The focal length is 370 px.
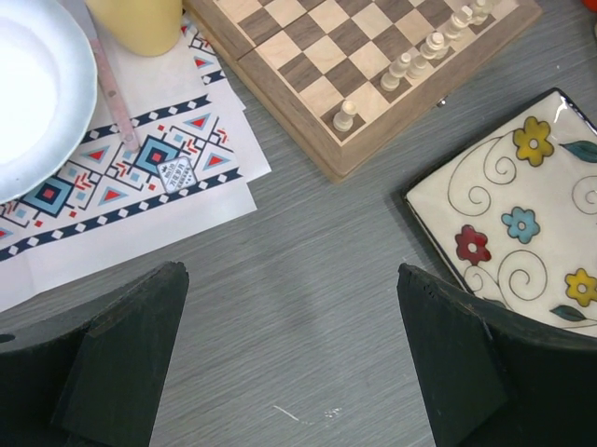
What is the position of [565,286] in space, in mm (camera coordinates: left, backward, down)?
(-248, -338, 57)

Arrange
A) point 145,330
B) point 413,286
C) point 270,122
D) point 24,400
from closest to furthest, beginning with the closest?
point 24,400, point 145,330, point 413,286, point 270,122

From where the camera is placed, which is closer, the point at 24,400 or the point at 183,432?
the point at 24,400

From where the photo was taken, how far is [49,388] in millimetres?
66

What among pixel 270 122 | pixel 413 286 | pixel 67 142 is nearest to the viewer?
pixel 413 286

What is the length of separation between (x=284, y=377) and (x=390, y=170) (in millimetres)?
212

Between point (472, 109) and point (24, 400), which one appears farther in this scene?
point (472, 109)

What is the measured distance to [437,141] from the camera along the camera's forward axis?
363mm

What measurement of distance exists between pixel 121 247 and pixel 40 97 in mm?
150

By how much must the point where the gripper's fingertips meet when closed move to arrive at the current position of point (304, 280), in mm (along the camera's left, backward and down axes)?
(-8, -176, 31)

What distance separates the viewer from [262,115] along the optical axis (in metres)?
0.348

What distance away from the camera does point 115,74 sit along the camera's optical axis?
338 millimetres

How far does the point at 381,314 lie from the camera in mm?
327

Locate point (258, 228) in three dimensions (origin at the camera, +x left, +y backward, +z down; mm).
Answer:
(36, -329, 3)

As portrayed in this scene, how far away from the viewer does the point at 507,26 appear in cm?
36.7

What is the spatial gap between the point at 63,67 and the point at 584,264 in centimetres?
50.0

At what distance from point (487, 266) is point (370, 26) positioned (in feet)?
0.826

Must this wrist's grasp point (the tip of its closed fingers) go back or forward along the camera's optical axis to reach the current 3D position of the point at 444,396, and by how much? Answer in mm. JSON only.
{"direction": "back", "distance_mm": 45}

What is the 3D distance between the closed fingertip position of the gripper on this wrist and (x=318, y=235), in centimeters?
18.6

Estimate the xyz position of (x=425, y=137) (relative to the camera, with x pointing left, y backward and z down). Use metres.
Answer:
(-0.125, -0.362, -0.088)

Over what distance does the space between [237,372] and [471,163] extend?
28.4 cm

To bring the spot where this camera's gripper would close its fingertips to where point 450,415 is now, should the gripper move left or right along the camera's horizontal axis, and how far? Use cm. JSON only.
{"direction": "right", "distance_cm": 4.5}

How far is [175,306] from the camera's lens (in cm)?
13.6

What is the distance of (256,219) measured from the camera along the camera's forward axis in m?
0.330

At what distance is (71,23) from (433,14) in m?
0.331

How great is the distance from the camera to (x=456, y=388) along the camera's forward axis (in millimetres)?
96
